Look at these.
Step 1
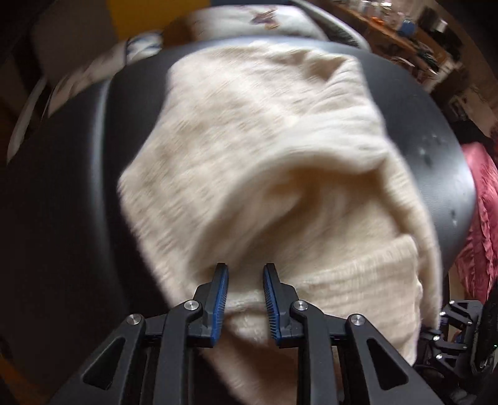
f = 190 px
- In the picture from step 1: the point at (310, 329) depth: 6.3 cm
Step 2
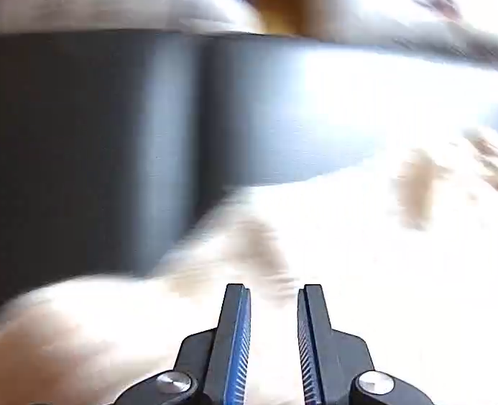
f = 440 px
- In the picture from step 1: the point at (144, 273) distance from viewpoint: 15.7 cm
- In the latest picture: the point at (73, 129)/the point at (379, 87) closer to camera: The point at (73, 129)
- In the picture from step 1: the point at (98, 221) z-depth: 16.5 cm
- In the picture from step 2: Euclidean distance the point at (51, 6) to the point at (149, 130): 43.4 cm
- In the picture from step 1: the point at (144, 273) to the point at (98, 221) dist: 8.3 cm
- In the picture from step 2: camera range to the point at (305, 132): 31.6 cm
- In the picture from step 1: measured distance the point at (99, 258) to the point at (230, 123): 19.3 cm
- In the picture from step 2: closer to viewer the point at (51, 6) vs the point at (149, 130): The point at (149, 130)
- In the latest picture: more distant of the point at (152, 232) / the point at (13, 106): The point at (13, 106)
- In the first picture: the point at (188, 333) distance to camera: 6.5 cm
